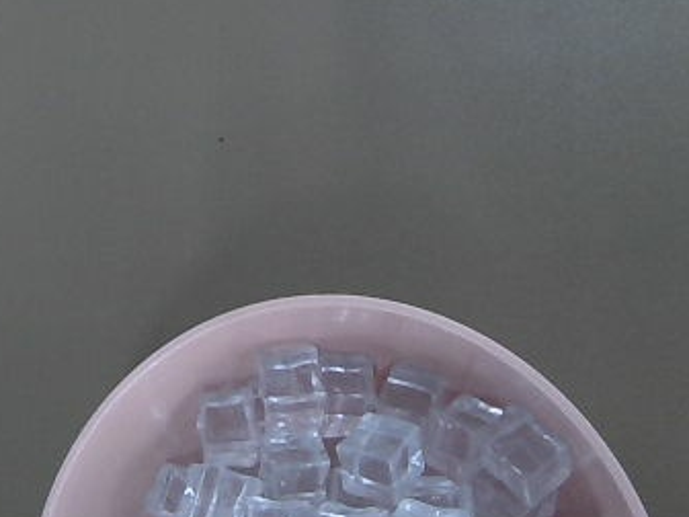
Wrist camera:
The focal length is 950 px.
Roughly how far is pixel (429,140) from pixel (234,300) in the actual scene?
[a] 75mm [b] 161mm [c] 110mm [d] 52mm
=> [c]
What's the depth to pixel (470,232)?
[a] 641mm [b] 401mm
=> [b]
What is the depth value of pixel (269,169)?
[a] 425mm [b] 235mm
=> [a]
how much further is pixel (234,300) than pixel (495,358) from the cam
[a] 66mm [b] 123mm
=> [b]
Checking: how far is pixel (579,120) from my camera right now?
[a] 399mm [b] 260mm
=> [a]
Distance, pixel (489,62) to pixel (579,120)?
[a] 46mm [b] 87mm
=> [a]
